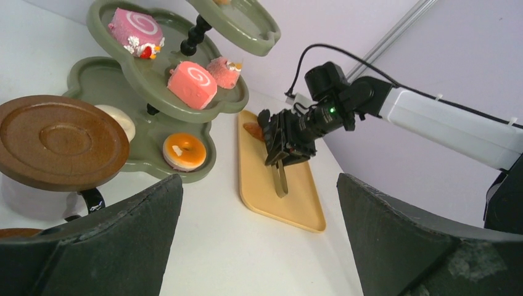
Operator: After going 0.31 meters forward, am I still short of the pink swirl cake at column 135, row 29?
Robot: No
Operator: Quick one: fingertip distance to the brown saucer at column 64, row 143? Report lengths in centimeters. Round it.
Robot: Around 21 centimeters
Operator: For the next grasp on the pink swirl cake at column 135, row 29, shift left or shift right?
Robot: Left
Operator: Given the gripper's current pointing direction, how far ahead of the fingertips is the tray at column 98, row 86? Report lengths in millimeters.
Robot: Around 273 millimeters
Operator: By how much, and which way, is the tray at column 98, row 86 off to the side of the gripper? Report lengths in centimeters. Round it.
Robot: Left 27 centimeters
